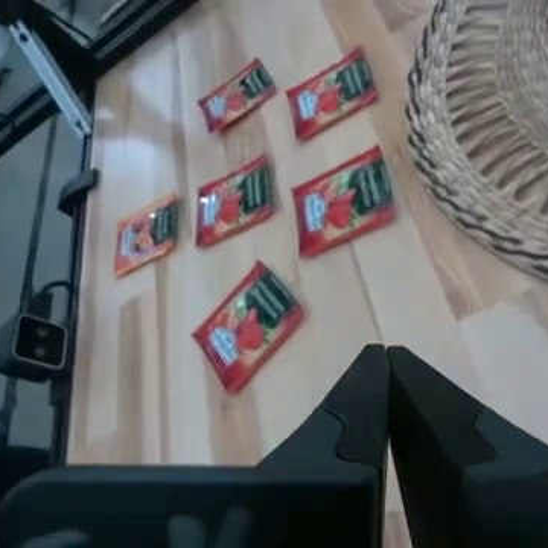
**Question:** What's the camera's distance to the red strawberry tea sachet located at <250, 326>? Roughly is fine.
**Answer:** 34 centimetres.

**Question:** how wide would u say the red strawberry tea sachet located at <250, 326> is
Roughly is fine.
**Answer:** 7 centimetres.

